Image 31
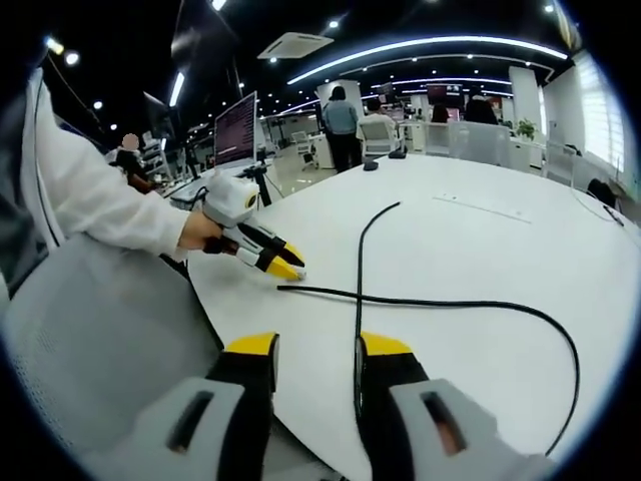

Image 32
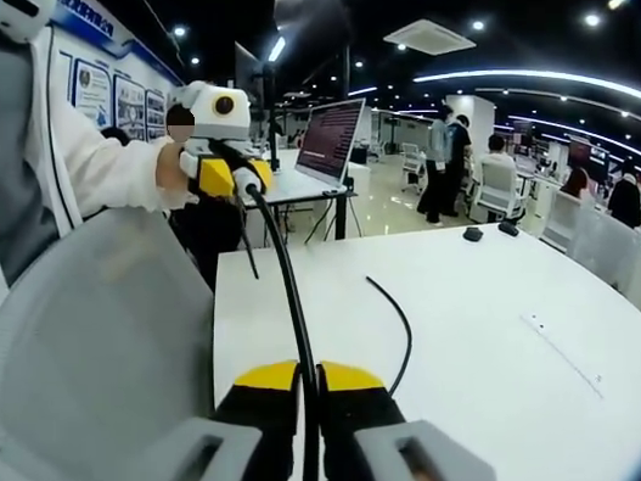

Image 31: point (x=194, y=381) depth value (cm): 5
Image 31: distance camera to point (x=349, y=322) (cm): 24
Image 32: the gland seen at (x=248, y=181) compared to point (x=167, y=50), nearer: gland seen at (x=248, y=181)
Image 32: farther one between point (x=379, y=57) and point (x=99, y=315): point (x=379, y=57)
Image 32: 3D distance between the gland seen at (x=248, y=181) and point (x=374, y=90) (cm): 597
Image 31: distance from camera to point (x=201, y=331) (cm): 27
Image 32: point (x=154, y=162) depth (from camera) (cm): 28
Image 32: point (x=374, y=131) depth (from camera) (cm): 545
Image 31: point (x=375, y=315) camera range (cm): 25
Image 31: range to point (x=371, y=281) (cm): 30
